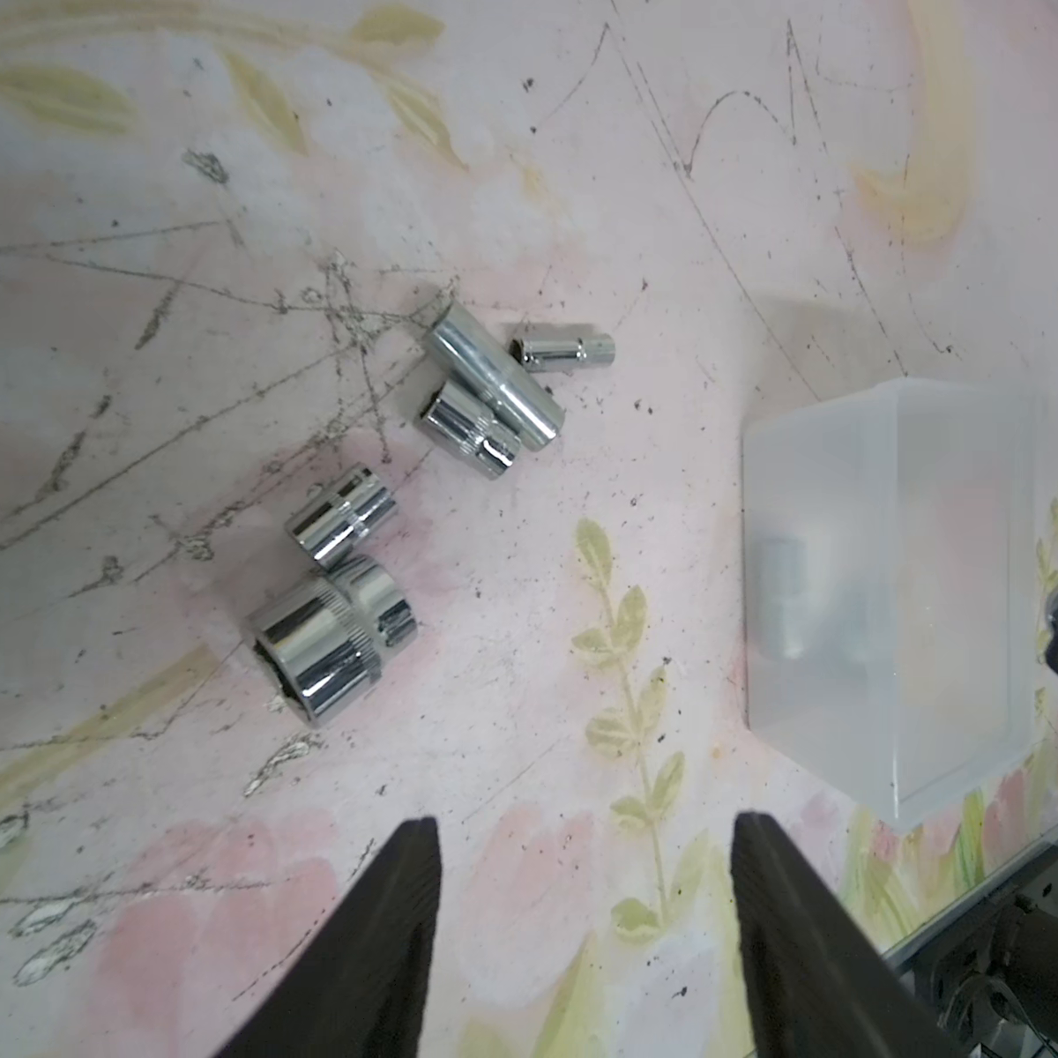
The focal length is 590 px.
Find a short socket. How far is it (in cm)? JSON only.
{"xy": [458, 420], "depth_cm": 17.2}
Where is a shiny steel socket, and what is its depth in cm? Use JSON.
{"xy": [458, 339], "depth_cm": 17.2}
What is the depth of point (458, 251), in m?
0.19
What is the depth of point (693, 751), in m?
0.25
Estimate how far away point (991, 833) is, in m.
0.40
